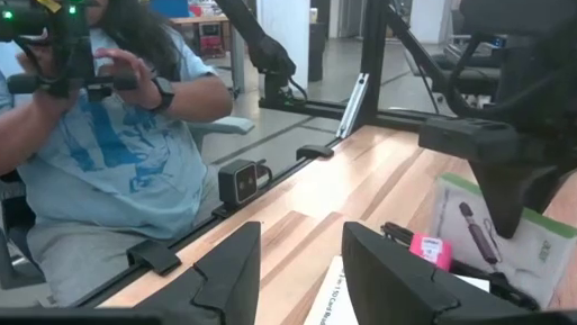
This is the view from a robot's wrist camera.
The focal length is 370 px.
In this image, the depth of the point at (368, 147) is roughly 0.675 meters.
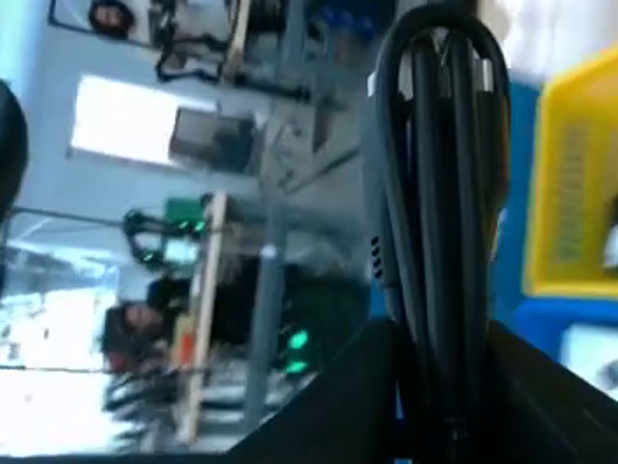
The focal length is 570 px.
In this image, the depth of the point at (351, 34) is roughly 3.481 meters.
